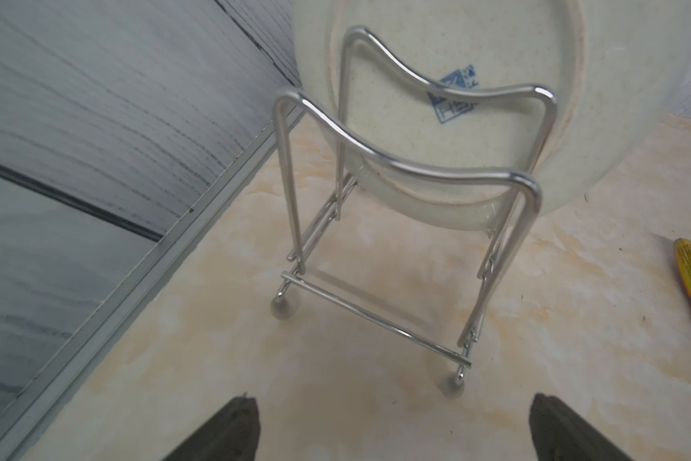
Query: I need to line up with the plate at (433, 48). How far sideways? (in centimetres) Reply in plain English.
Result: The lateral move that lines the hand up with the plate at (433, 48) is 1.8 cm right.
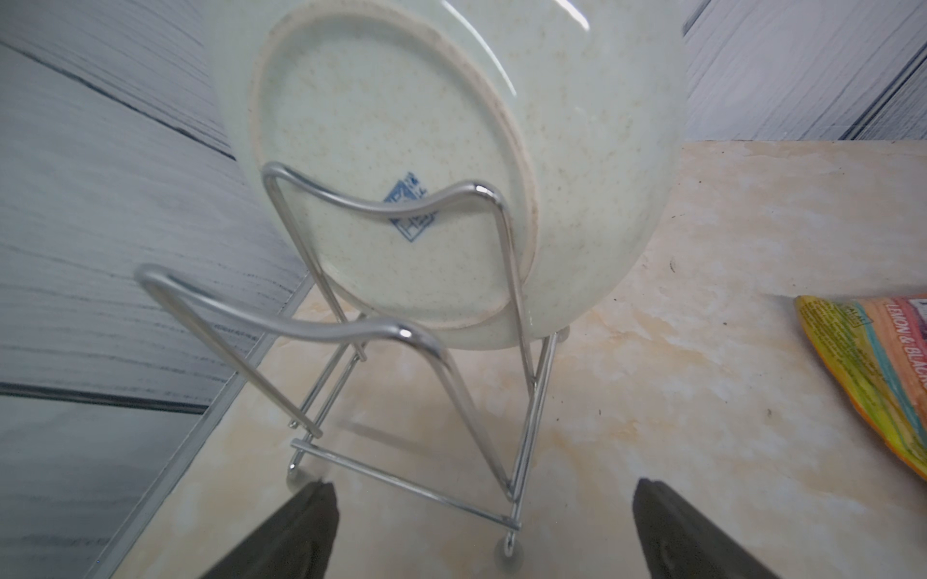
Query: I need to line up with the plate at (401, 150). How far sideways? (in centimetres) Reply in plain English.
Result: The lateral move that lines the hand up with the plate at (401, 150) is 2.1 cm left.
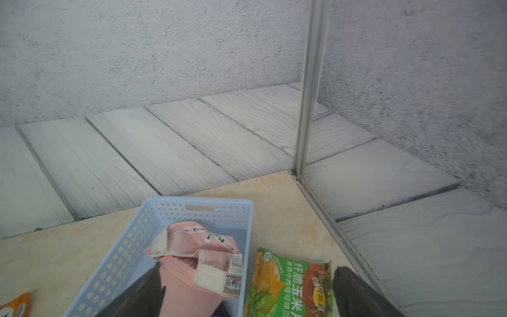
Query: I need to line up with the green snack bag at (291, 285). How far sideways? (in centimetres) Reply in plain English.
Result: The lateral move that lines the hand up with the green snack bag at (291, 285) is 6.4 cm right.
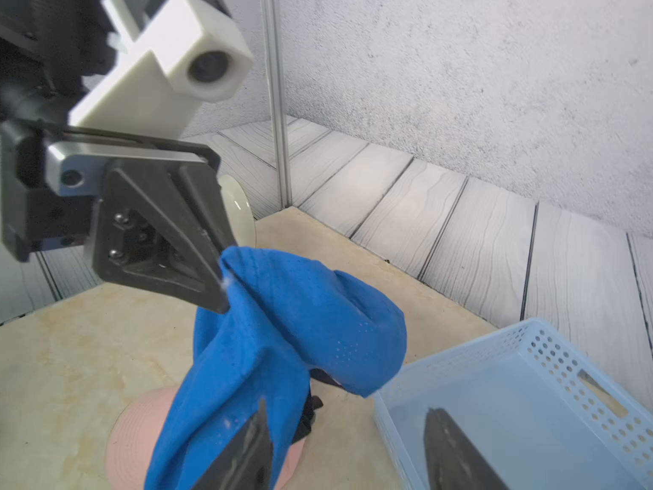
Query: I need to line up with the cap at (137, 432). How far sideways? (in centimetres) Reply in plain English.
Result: The lateral move that lines the hand up with the cap at (137, 432) is 29.1 cm left.
